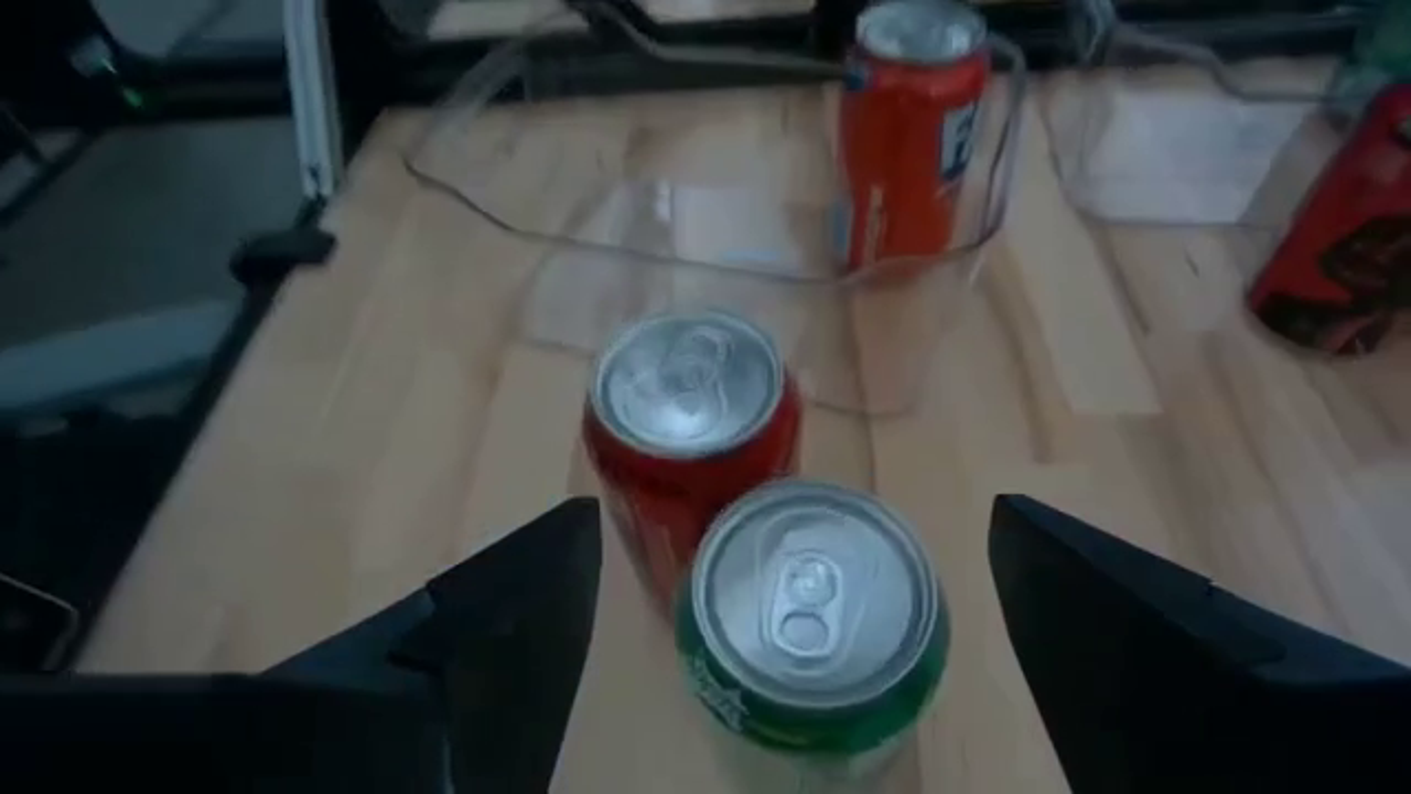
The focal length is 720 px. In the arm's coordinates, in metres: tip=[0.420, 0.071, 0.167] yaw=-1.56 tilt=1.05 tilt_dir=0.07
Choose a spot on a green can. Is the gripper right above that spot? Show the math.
Green can: at (812, 607)
Spot straight below the gripper: (789, 657)
Offset right in the image: about 0.006 m
Offset up in the image: about 0.011 m
Image right, in the arm's axes = (cos(yaw), sin(yaw)) = (cos(-1.56), sin(-1.56)) = (0.011, -1.000)
Image up, in the arm's axes = (-sin(yaw), cos(yaw)) = (1.000, 0.011)
Move = offset right * image right + offset up * image up = 0.006 * (0.011, -1.000) + 0.011 * (1.000, 0.011) = (0.011, -0.006) m
Goal = tip + move = (0.420, 0.071) + (0.011, -0.006) = (0.431, 0.065) m
Length of the move = sqrt(0.011^2 + (-0.006)^2) = 0.013 m
Lined up (within 0.02 m)? 0.013 < 0.02, so yes
